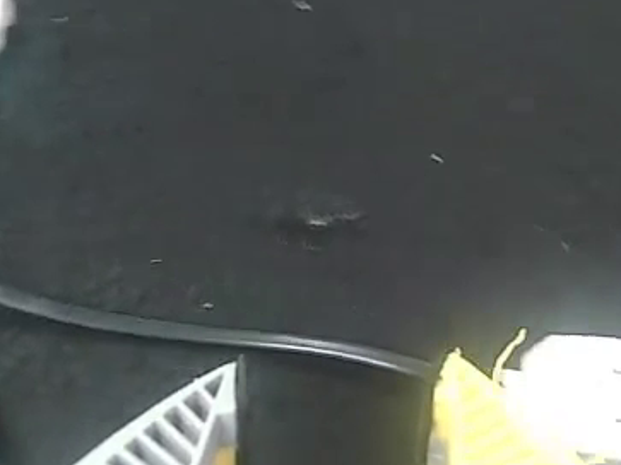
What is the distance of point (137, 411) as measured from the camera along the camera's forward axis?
0.19m

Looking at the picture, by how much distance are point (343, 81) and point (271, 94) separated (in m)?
0.02

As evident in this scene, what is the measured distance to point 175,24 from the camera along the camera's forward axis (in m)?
0.25

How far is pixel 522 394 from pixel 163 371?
0.09 m

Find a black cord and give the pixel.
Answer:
(139, 323)

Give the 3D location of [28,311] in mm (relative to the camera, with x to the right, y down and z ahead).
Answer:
(-70, 20, 195)

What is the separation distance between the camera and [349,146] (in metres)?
0.24

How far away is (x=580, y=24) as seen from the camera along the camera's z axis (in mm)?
277

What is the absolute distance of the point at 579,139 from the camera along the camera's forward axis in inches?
9.84

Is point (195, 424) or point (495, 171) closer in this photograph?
point (195, 424)

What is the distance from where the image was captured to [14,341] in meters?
0.19

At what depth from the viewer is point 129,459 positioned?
10.6 centimetres

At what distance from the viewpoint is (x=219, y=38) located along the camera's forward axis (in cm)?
25.1

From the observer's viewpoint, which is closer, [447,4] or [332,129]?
[332,129]

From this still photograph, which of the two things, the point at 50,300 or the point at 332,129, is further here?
the point at 332,129

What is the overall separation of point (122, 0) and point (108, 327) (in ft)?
0.37

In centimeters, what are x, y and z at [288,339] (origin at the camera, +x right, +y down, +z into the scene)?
(-0.6, 2.8, 20.1)
